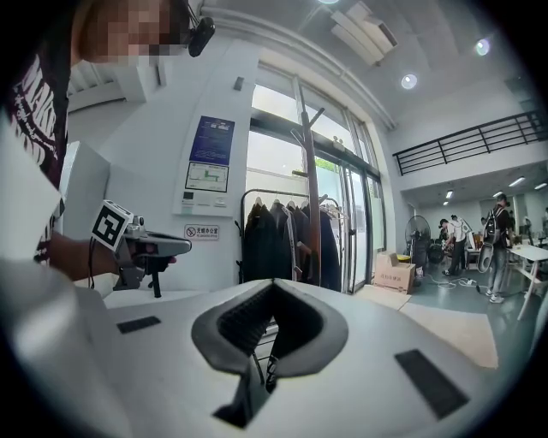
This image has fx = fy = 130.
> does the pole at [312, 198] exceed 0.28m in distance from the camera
yes
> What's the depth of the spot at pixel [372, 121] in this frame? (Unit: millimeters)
2798mm
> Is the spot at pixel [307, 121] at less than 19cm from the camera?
no
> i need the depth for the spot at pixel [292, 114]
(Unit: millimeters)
1816mm
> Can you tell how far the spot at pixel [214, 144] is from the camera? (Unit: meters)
0.884m
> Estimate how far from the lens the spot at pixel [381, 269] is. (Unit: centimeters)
198.6cm
